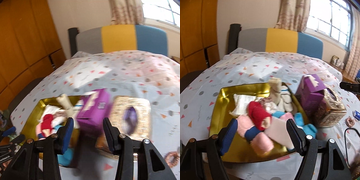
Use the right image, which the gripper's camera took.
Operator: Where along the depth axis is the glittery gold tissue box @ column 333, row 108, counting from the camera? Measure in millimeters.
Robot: 211 mm
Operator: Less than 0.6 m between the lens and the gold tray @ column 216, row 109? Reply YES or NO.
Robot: YES
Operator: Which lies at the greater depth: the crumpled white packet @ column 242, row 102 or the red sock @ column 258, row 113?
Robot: the crumpled white packet
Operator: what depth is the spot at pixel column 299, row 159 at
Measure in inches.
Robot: 6.6 in
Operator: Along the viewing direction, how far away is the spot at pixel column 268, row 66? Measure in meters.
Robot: 0.597 m
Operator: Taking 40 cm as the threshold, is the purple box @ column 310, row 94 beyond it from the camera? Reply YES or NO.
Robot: NO
